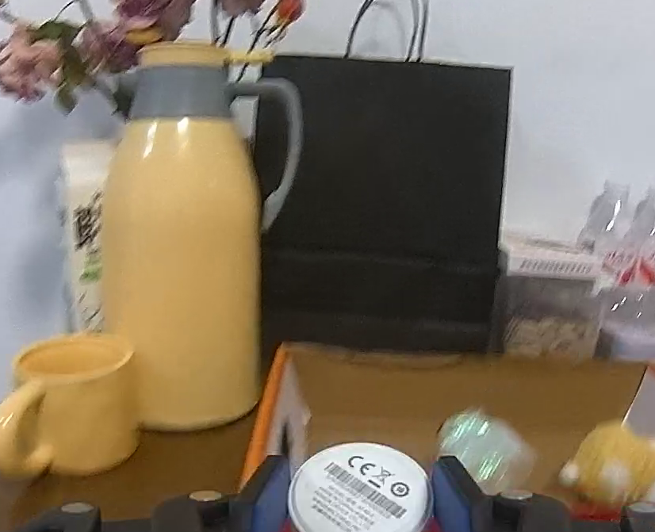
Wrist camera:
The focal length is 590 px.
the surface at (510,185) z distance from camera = 68.6 cm
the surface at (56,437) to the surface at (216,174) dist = 23.4 cm
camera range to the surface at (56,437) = 38.2 cm
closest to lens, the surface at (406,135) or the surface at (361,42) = the surface at (406,135)
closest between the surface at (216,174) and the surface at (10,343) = the surface at (216,174)
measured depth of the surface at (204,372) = 47.0 cm
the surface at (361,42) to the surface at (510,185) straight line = 24.6 cm
